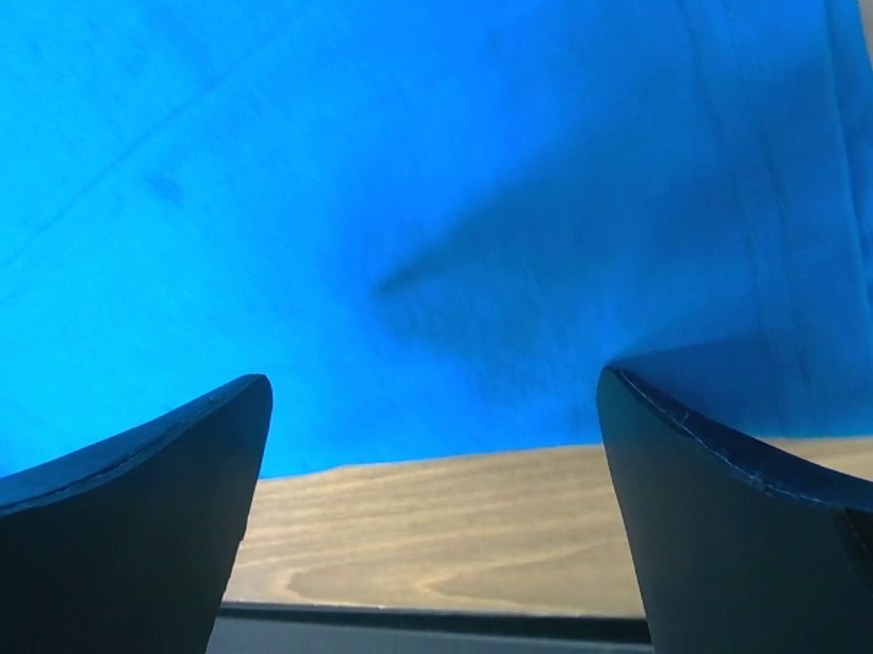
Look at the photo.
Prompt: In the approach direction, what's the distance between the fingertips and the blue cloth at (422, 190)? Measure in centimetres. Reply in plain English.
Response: In the pointing direction, the distance still to close between the jaws and the blue cloth at (422, 190) is 3.2 cm.

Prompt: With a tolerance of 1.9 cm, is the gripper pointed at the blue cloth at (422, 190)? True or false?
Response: False

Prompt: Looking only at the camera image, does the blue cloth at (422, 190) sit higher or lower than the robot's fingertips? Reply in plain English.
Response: The blue cloth at (422, 190) is higher in the camera image.

